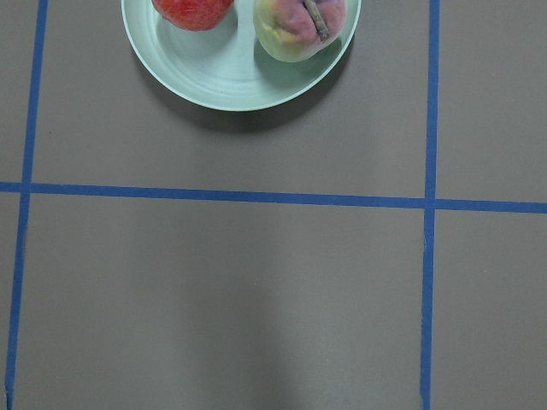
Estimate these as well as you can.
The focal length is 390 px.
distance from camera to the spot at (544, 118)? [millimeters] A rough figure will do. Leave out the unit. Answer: 382
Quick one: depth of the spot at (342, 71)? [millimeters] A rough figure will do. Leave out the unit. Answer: 392
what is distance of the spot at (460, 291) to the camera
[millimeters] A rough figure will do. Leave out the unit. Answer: 378
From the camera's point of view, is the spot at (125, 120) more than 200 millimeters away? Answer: yes
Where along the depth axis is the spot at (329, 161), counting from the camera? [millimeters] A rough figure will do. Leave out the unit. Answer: 389
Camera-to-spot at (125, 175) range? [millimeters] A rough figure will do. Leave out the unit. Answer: 397
